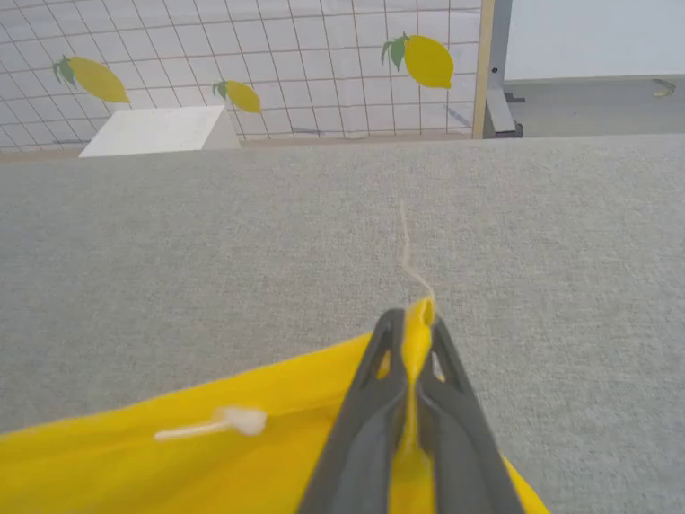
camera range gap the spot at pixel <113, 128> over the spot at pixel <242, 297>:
0.637 meters
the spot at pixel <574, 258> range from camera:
0.216 meters
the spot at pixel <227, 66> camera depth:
0.805 meters
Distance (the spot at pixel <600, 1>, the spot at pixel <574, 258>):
0.818 meters
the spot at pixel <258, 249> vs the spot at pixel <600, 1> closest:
The spot at pixel <258, 249>
